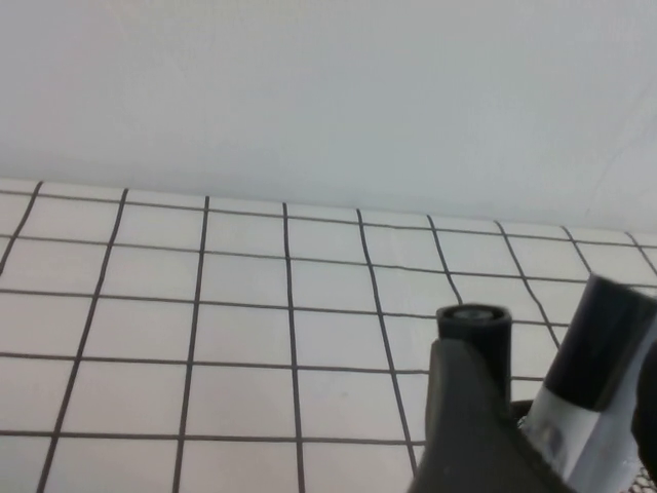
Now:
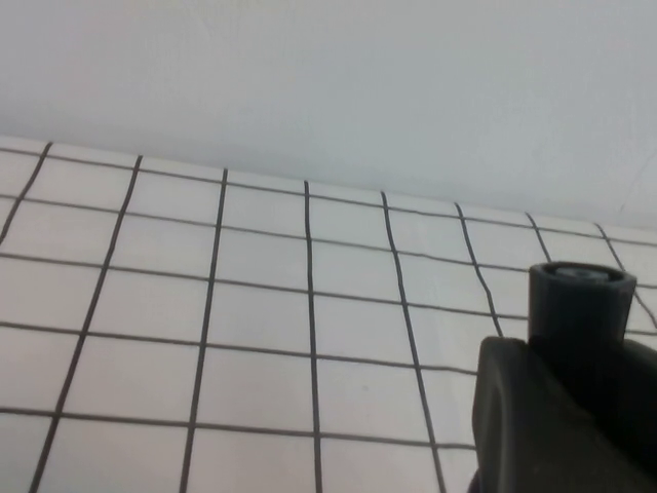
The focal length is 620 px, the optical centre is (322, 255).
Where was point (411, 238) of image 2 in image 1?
[385, 252]
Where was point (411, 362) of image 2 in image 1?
[386, 367]
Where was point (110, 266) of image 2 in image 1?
[100, 295]
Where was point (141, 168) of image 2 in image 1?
[127, 201]
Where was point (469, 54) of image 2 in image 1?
[427, 78]
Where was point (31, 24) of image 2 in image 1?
[16, 74]
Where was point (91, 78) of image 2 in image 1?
[76, 120]
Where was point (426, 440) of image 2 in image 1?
[402, 438]
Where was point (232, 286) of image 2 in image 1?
[216, 306]
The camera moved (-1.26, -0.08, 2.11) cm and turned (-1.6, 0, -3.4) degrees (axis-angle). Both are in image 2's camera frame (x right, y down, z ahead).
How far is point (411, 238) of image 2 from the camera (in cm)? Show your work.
Match in image 1: (385, 252)
Lens distortion: small
Without the rotation = (385, 252) rotated by (1.6, 0, 3.4) degrees = (386, 238)
Shift in x = 386 - 411 = -25 px
Pixels from centre = 386 - 322 = 64 px
Depth = (focal length * move right - pixels from centre * move ahead) / shift = (620 * (-1.26) - 64 * 2.11) / (-25) = (-781.2 - 135.04) / (-25) = -916.24 / (-25) = 36.6 cm
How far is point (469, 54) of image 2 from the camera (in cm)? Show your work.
Match in image 1: (427, 78)
Lens distortion: small
Without the rotation = (427, 78) rotated by (1.6, 0, 3.4) degrees = (439, 66)
Shift in x = 439 - 469 = -30 px
Pixels from centre = 439 - 322 = 117 px
Depth = (focal length * move right - pixels from centre * move ahead) / shift = (620 * (-1.26) - 117 * 2.11) / (-30) = (-781.2 - 246.87) / (-30) = -1028.07 / (-30) = 34.3 cm
